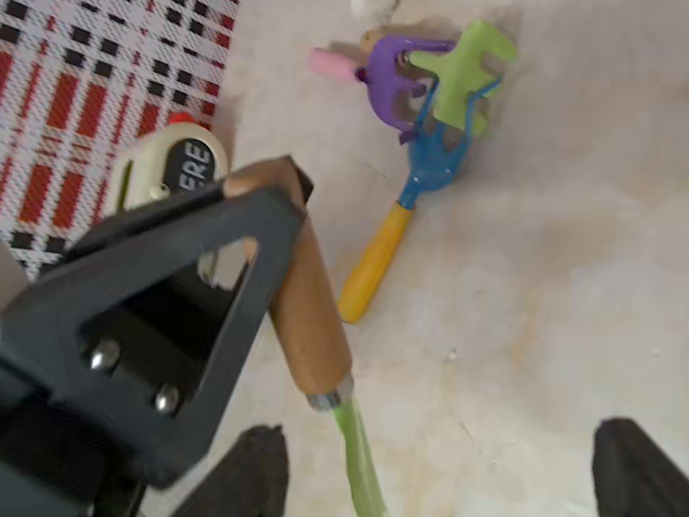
Q: quick q: pixel 84,437 farther from cam than pixel 383,241? Return a boolean.
A: False
Q: how far apart pixel 84,437 and pixel 605,399
(Unit: millimeters) Tell me briefly.
A: Straight-line distance, pixel 84,437 to pixel 605,399: 237 mm.
Q: how much behind pixel 605,399 is pixel 476,461
(Unit: millimeters) Use a full sentence.
A: Along the optical axis, pixel 476,461 lies beyond pixel 605,399 by 62 mm.
Q: How distant is pixel 607,503 from pixel 393,250? (Unit: millimeters) Use a full sentence.
A: Measured point to point, pixel 393,250 and pixel 607,503 are 314 mm apart.
Q: Which is closer: pixel 118,204, pixel 393,250? Use a full sentence.
A: Looking at pixel 118,204 and pixel 393,250, what sits nearer the lens is pixel 393,250.
Q: Determine the distance from pixel 118,204 to pixel 476,461. (Unit: millimeters) Use a full sentence.
A: The real-world distance between pixel 118,204 and pixel 476,461 is approximately 525 mm.
